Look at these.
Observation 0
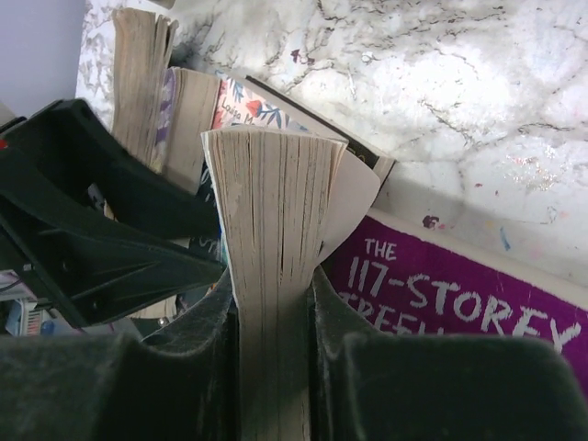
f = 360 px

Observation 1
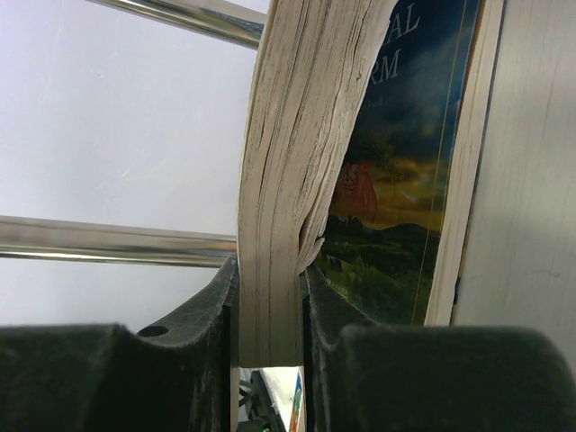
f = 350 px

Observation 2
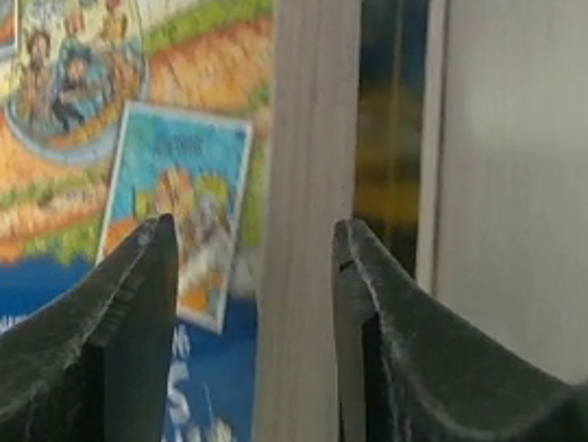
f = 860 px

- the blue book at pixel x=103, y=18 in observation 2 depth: 18.5 cm
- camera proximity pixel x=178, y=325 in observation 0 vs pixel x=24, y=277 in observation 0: Pixel x=178, y=325 in observation 0
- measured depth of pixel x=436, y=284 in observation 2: 17.6 cm
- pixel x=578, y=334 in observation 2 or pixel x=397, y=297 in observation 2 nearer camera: Pixel x=397, y=297 in observation 2
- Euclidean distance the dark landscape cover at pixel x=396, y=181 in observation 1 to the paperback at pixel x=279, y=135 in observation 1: 6.6 cm
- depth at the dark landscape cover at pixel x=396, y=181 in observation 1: 15.8 cm
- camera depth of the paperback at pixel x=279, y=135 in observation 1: 11.6 cm
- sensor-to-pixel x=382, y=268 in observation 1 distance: 16.1 cm
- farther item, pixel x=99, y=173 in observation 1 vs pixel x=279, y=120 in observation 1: Pixel x=99, y=173 in observation 1
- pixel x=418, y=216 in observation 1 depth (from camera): 14.2 cm
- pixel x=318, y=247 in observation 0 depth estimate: 11.9 cm
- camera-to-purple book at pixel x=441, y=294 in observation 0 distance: 15.9 cm
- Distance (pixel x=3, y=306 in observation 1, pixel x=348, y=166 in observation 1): 61.6 cm
